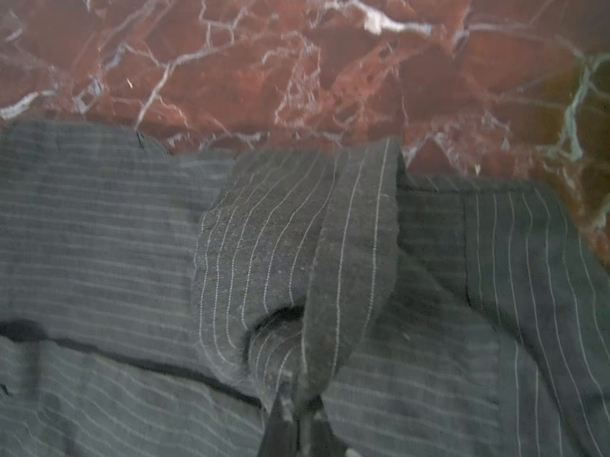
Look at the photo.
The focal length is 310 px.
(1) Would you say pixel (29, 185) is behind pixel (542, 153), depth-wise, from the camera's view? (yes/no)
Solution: yes
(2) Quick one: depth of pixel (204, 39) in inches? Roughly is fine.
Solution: 14 inches
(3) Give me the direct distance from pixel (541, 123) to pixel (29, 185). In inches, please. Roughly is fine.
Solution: 20 inches
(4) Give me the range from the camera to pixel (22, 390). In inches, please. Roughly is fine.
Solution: 12 inches
